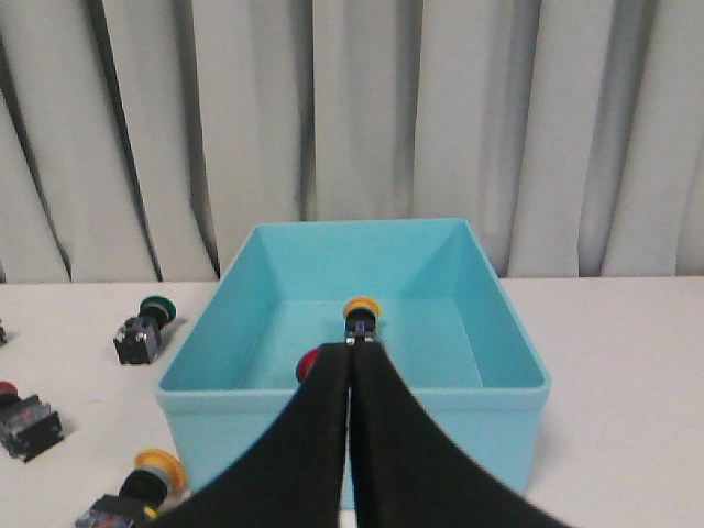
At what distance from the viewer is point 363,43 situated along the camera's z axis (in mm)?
566

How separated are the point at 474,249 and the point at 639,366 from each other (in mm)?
188

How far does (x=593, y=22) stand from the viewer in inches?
20.89

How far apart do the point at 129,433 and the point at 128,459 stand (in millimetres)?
31

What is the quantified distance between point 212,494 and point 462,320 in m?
0.54

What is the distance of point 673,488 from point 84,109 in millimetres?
659

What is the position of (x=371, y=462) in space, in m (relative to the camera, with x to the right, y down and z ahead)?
(0.002, 0.028, 0.073)

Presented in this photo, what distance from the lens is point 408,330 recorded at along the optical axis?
574 mm

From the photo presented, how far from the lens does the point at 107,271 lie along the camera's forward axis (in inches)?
28.06

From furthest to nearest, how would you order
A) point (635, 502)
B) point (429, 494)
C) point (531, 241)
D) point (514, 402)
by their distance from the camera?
point (531, 241)
point (635, 502)
point (514, 402)
point (429, 494)

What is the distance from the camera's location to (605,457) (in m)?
0.41

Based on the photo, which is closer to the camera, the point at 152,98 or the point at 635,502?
the point at 635,502

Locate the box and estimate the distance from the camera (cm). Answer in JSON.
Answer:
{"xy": [516, 407], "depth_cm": 31.8}

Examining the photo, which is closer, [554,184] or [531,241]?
[554,184]

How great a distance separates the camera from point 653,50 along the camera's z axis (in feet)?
1.78

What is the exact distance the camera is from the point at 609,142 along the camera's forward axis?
0.61 metres

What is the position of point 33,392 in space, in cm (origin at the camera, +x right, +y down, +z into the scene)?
(-30.2, 13.0, 50.8)

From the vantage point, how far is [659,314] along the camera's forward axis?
1.967 feet
